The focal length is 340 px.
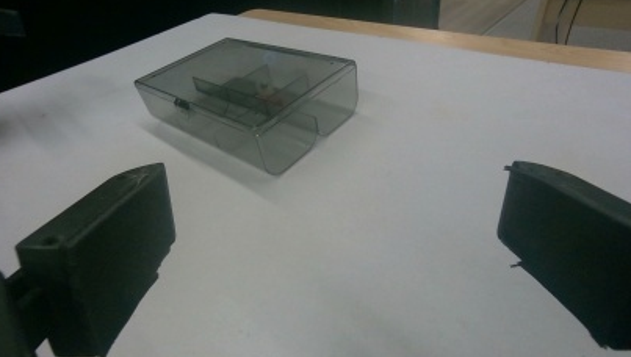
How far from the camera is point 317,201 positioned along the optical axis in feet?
0.798

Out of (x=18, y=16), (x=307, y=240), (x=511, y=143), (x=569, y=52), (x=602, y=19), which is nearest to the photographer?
(x=307, y=240)

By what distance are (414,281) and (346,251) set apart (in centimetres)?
4.2

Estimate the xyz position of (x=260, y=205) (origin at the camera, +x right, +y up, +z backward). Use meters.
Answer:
(-0.040, -0.020, -0.247)

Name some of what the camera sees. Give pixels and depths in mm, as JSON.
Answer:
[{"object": "box", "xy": [249, 99], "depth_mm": 323}]

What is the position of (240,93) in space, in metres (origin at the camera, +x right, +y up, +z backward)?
(-0.073, 0.083, -0.331)

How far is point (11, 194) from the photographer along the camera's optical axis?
0.982 feet

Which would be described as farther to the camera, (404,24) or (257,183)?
(404,24)

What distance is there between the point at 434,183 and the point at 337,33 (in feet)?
1.108

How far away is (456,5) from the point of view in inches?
101.21

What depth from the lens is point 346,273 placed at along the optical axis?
19.6 cm

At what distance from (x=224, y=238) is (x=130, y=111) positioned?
25.5 cm

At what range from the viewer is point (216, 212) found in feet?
0.814

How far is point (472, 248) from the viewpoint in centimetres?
19.7

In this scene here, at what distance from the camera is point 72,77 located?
505 millimetres

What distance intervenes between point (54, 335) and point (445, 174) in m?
0.235

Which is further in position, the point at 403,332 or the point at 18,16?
the point at 18,16

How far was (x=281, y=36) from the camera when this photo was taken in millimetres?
516
